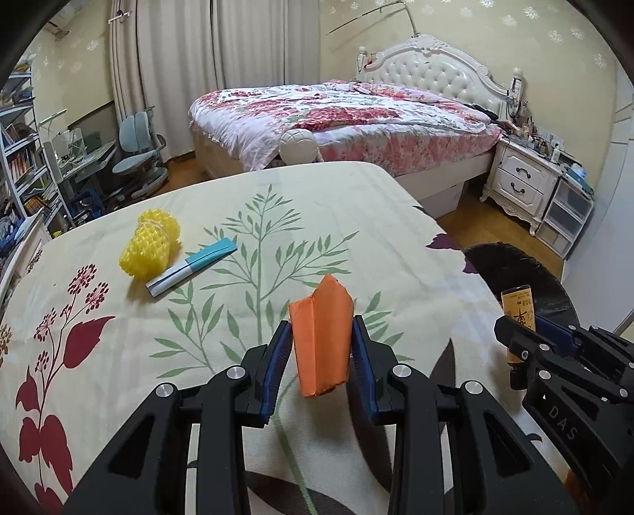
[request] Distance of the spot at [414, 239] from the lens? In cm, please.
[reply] roughly 23.8 cm
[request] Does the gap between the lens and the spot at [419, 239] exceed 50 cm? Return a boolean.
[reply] false
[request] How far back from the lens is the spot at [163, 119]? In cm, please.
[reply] roughly 185.2 cm
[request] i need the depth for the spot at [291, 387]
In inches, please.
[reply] roughly 5.3 in
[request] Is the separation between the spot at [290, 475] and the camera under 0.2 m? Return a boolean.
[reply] true
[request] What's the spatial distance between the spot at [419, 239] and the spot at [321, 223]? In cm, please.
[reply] roughly 10.5 cm
